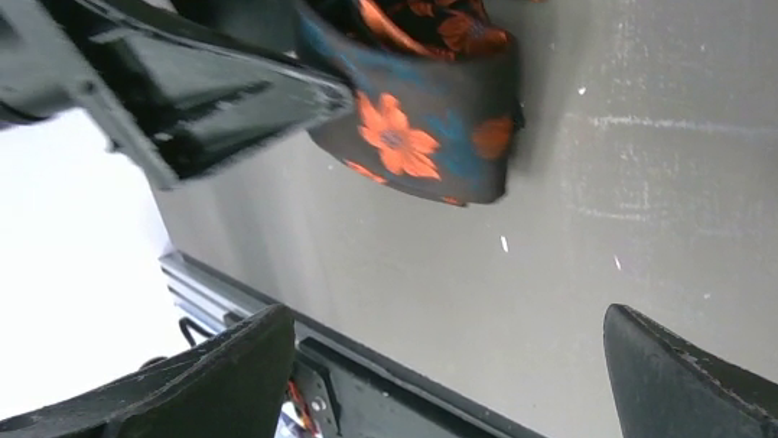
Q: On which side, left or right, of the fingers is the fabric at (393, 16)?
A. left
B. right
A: A. left
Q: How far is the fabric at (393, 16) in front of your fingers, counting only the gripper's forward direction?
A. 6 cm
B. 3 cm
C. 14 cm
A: C. 14 cm
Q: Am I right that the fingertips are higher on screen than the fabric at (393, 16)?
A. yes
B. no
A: B. no
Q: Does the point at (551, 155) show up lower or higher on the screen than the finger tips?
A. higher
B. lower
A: A. higher
